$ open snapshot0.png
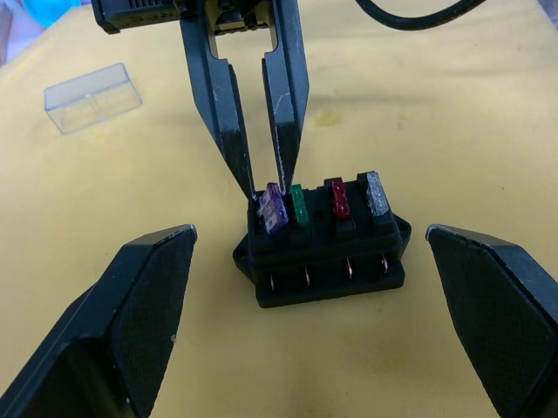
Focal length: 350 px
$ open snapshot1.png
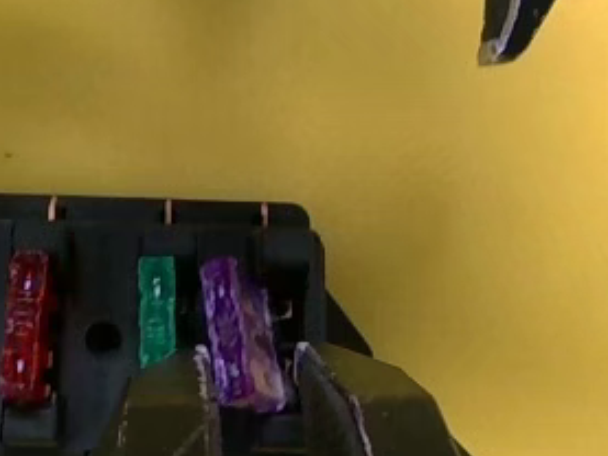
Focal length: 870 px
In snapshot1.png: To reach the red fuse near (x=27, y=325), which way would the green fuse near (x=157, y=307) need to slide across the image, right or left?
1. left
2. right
1
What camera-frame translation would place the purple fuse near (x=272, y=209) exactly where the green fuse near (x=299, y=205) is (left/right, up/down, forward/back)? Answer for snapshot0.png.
0.011 meters right, 0.002 meters up, 0.003 meters back
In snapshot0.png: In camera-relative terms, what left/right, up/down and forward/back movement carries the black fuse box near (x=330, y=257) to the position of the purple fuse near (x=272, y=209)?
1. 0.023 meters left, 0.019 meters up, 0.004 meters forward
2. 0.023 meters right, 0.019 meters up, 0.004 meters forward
1
